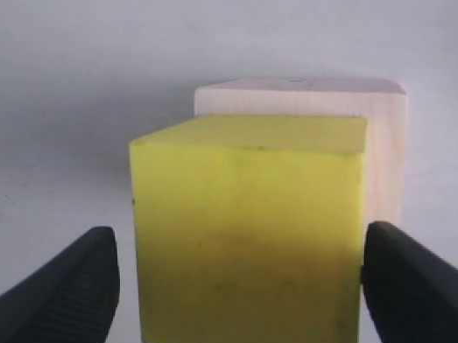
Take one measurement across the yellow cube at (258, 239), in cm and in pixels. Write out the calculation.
Physical size ≈ 5.8 cm
Edge pixels: (136, 237), (363, 241)
Size in the image = √((363 - 136)² + (241 - 237)²) = 227 px
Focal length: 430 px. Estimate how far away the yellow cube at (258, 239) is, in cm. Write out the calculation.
Depth = focal length × physical size / size in the image = 430 × 5.8 / 227 = 11.0 cm
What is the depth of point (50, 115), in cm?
29.2
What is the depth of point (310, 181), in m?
0.100
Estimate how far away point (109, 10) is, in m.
0.262
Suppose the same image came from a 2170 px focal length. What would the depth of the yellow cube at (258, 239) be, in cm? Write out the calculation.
Depth = focal length × physical size / size in the image = 2170 × 5.8 / 227 = 55.4 cm
